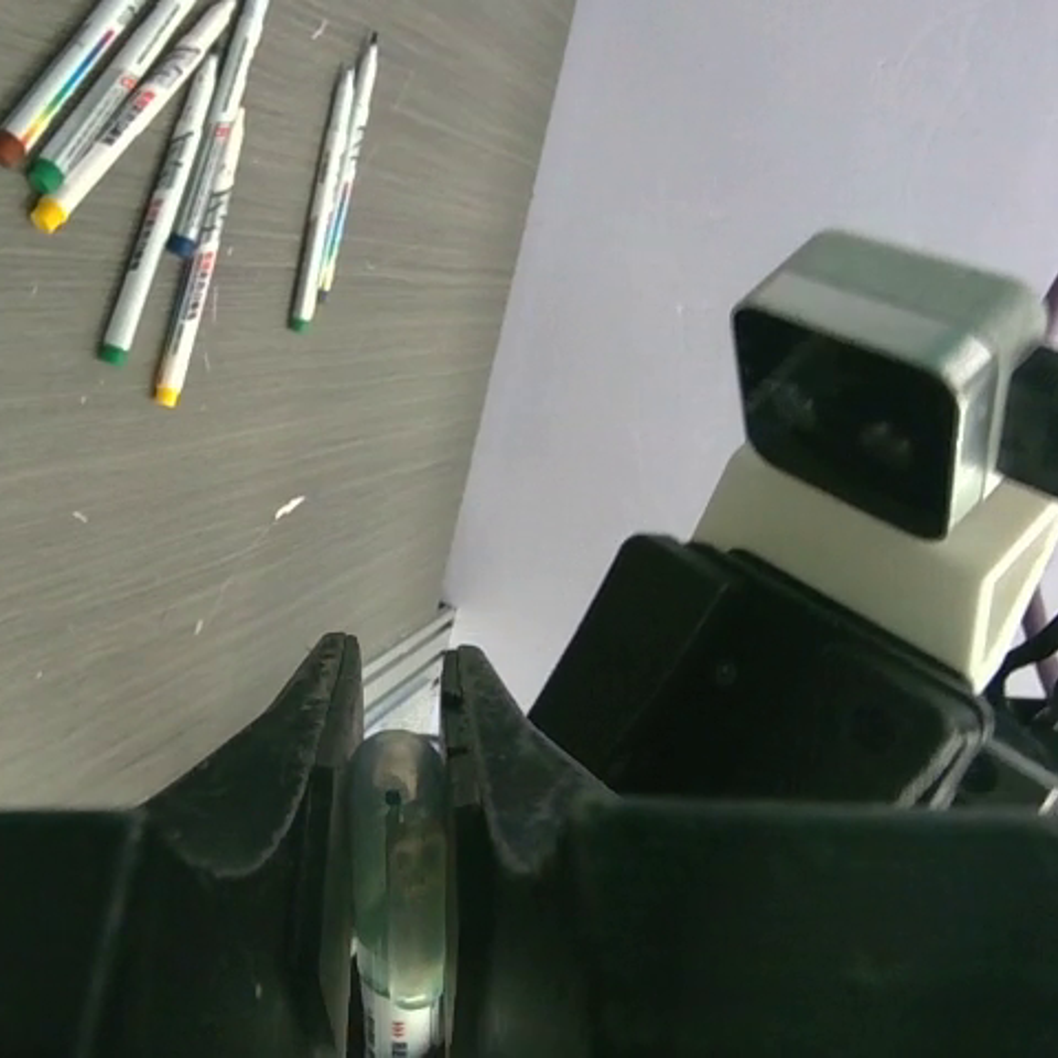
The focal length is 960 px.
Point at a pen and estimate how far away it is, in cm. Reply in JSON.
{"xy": [186, 137], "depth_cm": 37.2}
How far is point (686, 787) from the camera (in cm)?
16.1
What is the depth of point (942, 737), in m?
0.138
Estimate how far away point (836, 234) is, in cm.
15.8
